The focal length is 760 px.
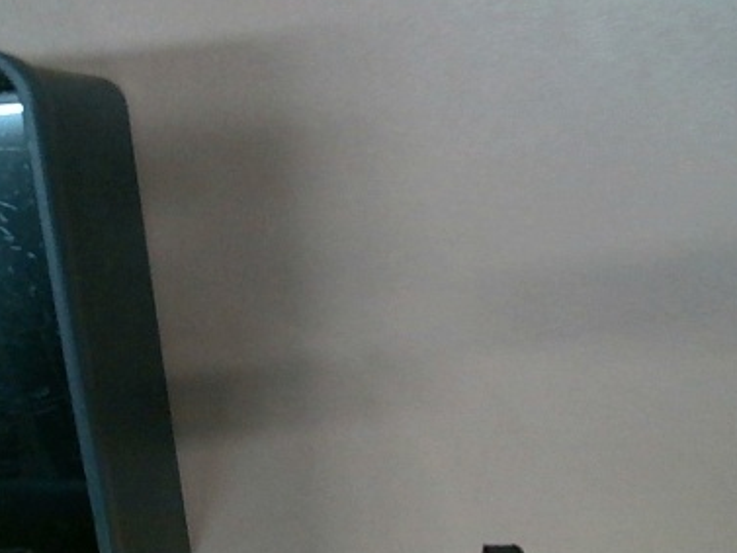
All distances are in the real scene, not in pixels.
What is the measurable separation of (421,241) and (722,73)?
0.121 m

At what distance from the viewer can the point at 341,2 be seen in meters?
0.272

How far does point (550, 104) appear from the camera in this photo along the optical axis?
281 millimetres

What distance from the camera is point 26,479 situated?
12.26 inches

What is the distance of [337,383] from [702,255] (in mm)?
150

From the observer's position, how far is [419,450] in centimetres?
32.1

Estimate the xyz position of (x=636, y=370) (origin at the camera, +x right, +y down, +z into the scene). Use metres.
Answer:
(0.106, 0.037, 0.309)

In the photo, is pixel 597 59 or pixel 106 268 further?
pixel 597 59

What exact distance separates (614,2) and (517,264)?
9.9 centimetres

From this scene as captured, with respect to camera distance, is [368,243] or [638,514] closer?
[368,243]

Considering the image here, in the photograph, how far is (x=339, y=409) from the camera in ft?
1.038

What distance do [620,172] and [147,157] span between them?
17.8 centimetres

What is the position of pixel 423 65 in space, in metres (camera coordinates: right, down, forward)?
(0.019, -0.077, 0.278)

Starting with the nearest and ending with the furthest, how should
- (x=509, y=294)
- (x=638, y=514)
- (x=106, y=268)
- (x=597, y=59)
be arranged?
(x=106, y=268)
(x=597, y=59)
(x=509, y=294)
(x=638, y=514)

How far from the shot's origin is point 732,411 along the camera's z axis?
0.314 meters

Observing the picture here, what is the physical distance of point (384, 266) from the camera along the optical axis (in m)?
0.299

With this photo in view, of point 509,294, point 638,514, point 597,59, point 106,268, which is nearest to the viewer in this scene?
point 106,268

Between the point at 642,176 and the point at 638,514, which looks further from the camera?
the point at 638,514

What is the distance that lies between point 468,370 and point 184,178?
0.136 meters

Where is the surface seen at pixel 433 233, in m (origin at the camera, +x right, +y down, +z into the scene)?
(0.024, -0.017, 0.295)

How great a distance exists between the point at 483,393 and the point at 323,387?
0.216ft

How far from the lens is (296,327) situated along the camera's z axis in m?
0.307

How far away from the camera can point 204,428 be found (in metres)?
0.316
